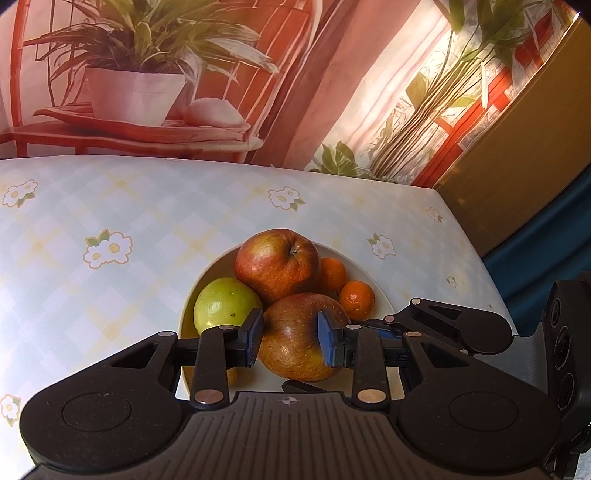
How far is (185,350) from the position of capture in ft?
0.289

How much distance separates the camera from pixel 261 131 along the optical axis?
1.354 ft

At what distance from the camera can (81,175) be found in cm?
22.1

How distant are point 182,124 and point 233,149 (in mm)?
100

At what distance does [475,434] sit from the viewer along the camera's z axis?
0.132 ft

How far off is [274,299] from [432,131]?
51.7 cm

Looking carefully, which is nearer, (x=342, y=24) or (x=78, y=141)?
(x=342, y=24)

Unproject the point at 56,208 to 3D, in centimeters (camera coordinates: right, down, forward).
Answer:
(-22.3, -3.9, 19.1)

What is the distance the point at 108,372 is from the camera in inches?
2.38

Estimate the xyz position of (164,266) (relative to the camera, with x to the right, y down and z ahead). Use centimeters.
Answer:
(-10.5, 1.5, 21.4)

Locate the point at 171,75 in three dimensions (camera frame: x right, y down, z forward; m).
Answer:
(-0.150, -0.221, 0.277)

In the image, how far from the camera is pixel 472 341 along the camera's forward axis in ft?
0.489

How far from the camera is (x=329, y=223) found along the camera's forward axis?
0.329m

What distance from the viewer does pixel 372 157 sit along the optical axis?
54.1cm

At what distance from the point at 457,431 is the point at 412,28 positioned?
465 mm

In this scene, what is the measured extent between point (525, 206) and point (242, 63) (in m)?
0.809

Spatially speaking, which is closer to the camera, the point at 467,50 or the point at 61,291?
the point at 61,291

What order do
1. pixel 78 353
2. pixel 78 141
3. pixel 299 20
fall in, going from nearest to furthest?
pixel 78 353
pixel 299 20
pixel 78 141

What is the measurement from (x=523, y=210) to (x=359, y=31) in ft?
2.269

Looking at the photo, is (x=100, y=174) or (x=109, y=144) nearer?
(x=100, y=174)

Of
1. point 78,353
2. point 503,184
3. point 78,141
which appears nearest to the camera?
point 78,353

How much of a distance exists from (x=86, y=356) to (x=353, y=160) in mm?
544

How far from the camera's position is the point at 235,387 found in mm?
179
